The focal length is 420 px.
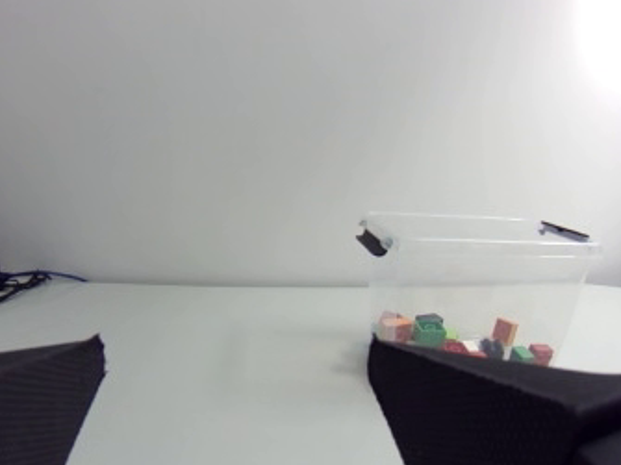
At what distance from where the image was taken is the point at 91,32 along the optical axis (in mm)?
674

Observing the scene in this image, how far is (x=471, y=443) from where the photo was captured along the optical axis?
6.7 cm

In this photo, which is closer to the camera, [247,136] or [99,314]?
[99,314]

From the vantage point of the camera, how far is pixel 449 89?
0.80m

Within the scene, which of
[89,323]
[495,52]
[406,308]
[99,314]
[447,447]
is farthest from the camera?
[495,52]

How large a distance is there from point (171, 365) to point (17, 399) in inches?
17.46

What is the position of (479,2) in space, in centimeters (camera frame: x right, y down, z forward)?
(38.9, -49.2, 76.9)

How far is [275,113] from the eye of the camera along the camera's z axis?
0.76 meters

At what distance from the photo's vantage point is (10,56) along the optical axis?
0.65 m

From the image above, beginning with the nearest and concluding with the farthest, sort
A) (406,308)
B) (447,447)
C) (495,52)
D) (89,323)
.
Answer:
1. (447,447)
2. (406,308)
3. (89,323)
4. (495,52)

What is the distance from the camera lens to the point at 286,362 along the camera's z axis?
19.81 inches

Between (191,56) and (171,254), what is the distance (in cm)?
38.6

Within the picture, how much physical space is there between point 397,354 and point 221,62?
0.74 metres

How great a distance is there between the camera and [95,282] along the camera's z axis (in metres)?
0.75

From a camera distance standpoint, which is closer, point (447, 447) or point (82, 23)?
point (447, 447)

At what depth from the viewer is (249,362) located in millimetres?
498

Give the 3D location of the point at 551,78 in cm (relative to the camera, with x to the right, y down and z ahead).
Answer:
(57.9, -35.2, 82.3)

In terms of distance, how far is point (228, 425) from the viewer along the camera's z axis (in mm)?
365

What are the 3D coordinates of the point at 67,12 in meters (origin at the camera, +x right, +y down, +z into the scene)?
(-0.465, -0.455, 0.656)

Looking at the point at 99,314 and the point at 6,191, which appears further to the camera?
the point at 6,191

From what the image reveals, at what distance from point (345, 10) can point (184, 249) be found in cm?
56.7

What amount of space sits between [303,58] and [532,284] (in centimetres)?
56.4

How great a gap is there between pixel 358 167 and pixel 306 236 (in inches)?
6.53
